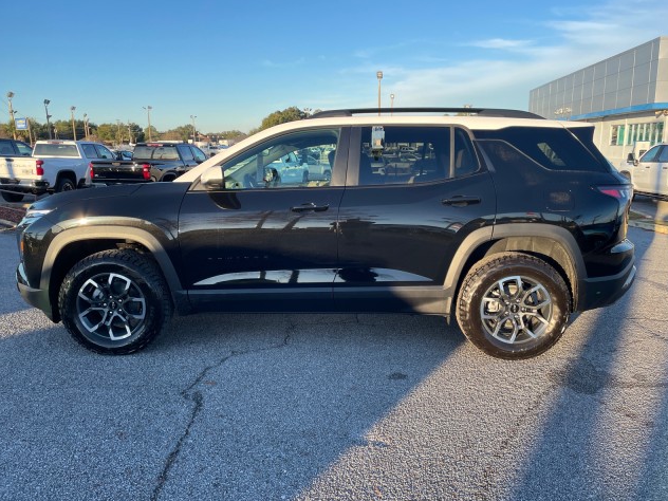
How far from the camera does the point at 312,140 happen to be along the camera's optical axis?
163 inches

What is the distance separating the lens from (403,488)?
2506mm

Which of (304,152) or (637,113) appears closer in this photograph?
(304,152)

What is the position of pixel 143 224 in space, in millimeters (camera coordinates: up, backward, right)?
(199, -3894, -1462)

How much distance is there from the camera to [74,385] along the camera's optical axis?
11.8ft

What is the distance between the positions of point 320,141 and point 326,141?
46 mm

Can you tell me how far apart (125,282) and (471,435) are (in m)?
2.82

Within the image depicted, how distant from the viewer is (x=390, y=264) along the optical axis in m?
3.92

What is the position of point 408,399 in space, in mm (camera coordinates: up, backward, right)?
(-989, -3387, 496)

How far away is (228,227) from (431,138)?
1.75 m

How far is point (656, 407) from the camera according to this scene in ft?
10.6

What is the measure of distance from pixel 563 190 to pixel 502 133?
65cm

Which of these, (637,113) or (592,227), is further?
(637,113)

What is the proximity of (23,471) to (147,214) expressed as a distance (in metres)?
1.92

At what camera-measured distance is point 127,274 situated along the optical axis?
397cm

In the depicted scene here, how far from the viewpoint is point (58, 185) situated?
14.0 metres

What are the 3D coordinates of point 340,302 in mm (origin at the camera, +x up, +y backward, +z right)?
(-410, -3983, 54)

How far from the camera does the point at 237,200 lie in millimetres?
3919

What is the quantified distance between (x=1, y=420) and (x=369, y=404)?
2.28 metres

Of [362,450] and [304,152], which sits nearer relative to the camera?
[362,450]

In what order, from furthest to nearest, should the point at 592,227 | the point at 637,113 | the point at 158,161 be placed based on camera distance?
the point at 637,113
the point at 158,161
the point at 592,227

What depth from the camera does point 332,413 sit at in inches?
126

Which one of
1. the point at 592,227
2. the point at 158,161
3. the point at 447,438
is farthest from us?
the point at 158,161
